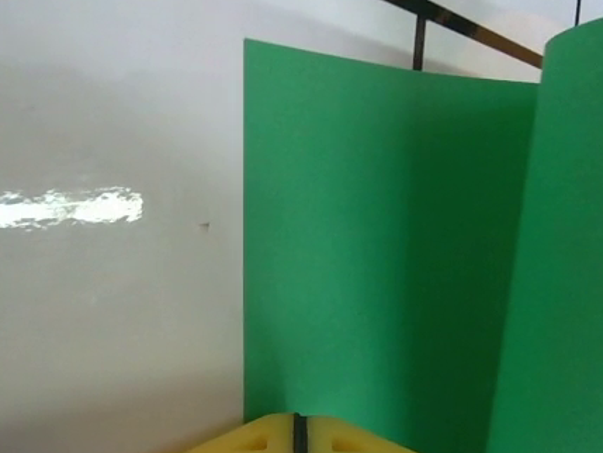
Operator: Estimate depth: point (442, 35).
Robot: 124 mm
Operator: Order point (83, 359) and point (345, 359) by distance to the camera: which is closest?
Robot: point (83, 359)
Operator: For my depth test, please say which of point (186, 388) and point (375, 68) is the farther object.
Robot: point (375, 68)
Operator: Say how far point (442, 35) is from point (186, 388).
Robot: 92 mm
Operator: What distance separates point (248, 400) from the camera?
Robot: 90 mm
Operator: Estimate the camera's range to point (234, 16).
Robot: 80 mm
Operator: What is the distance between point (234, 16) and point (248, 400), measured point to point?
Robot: 59 mm
